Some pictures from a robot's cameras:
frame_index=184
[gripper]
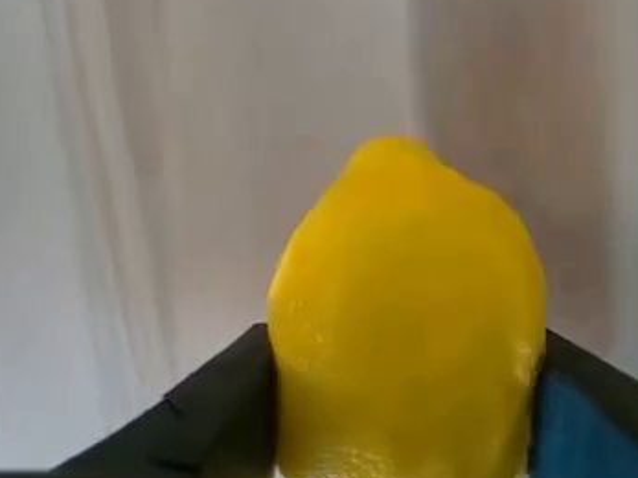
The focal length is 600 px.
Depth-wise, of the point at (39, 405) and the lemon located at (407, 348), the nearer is the lemon located at (407, 348).
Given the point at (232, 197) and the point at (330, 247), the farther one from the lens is the point at (232, 197).
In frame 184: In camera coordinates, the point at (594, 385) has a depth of 77 mm.
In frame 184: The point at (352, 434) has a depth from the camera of 86 mm.
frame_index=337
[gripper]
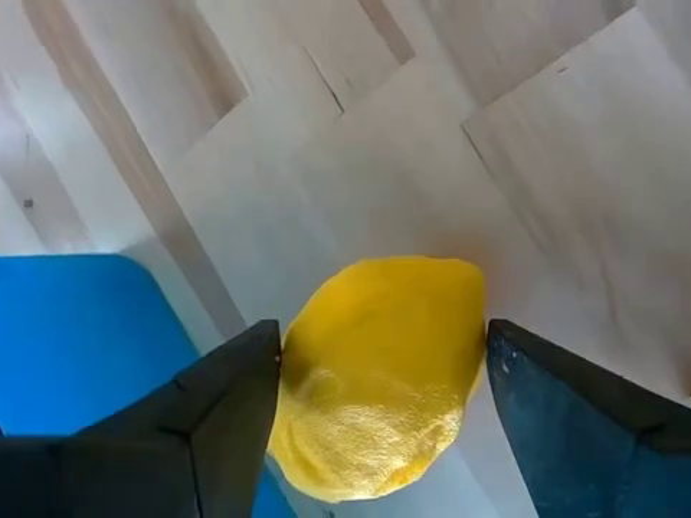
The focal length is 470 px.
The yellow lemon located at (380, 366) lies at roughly 94 mm from the camera.
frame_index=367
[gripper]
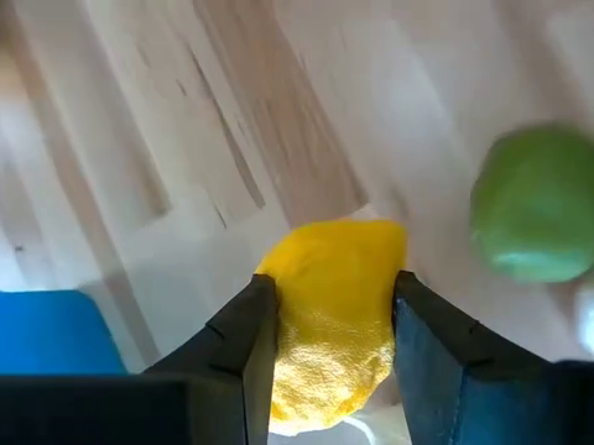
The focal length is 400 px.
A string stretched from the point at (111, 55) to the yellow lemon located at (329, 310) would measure 196 mm.
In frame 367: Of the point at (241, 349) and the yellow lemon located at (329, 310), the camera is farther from the yellow lemon located at (329, 310).
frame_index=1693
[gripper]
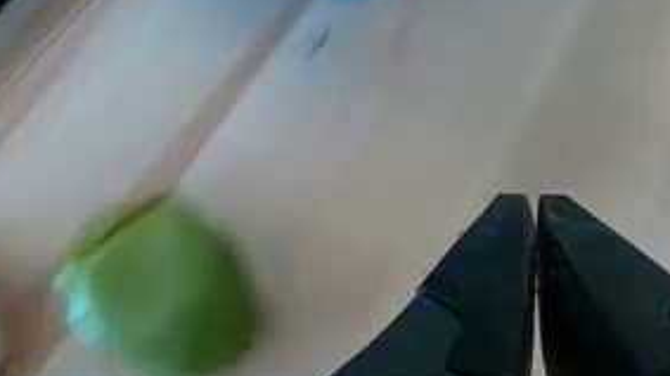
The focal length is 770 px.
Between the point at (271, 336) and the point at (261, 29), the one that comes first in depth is the point at (271, 336).
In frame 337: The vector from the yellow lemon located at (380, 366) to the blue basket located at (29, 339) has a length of 89 mm.
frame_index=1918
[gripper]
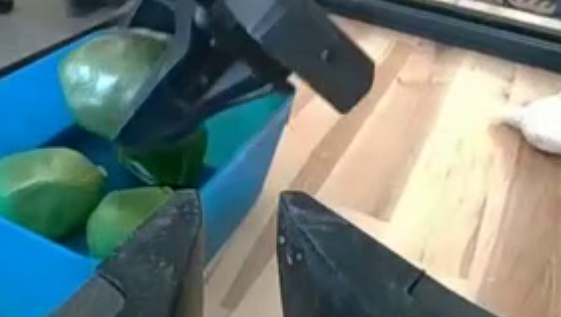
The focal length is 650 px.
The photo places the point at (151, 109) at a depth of 269 mm.
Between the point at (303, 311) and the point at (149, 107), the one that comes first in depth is the point at (303, 311).
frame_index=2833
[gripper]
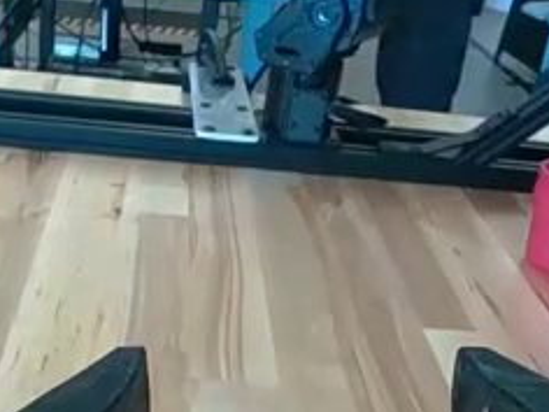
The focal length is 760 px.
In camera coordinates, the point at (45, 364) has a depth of 350 mm.
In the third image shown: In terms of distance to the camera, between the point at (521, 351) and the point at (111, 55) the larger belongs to the point at (111, 55).
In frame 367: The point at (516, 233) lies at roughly 120 mm from the camera.
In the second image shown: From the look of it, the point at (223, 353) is 83 mm from the camera.
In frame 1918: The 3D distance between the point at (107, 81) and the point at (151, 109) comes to 23 mm.
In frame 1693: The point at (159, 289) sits 201 mm from the camera.
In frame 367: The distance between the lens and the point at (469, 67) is 159 mm.
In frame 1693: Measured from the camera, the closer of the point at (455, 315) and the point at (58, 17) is the point at (455, 315).
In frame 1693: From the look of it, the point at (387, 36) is 263 mm from the camera.
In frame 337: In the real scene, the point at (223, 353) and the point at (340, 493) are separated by 43 mm, point to point.
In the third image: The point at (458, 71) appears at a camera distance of 160 mm.
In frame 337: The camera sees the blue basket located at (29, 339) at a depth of 116 mm.
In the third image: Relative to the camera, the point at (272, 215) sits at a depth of 187 mm.
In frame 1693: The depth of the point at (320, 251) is 238 mm.
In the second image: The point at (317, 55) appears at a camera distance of 124 mm.
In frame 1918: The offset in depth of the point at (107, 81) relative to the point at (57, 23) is -2530 mm.
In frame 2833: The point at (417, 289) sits 464 mm from the camera.
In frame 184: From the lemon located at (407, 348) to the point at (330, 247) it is 18 mm.
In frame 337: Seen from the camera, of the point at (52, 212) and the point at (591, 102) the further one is the point at (52, 212).
